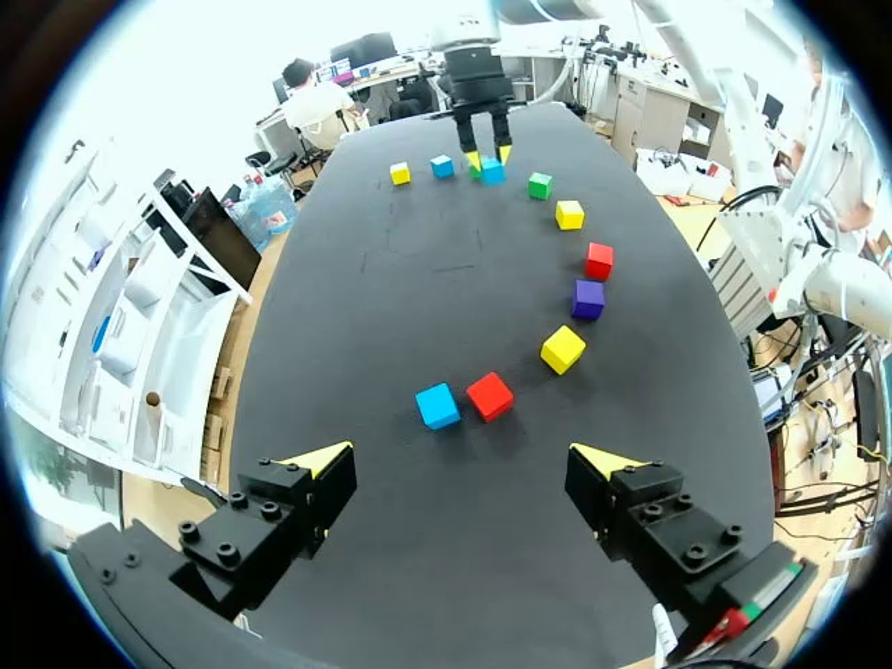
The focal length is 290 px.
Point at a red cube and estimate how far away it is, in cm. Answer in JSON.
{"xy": [491, 396], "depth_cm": 25.1}
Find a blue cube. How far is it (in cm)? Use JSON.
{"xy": [438, 407], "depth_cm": 25.3}
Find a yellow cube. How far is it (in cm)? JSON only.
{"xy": [562, 349], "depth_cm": 26.1}
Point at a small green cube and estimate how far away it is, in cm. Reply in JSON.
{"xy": [540, 181], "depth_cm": 38.7}
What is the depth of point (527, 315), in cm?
31.7
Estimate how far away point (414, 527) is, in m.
0.229
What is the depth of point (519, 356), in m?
0.296
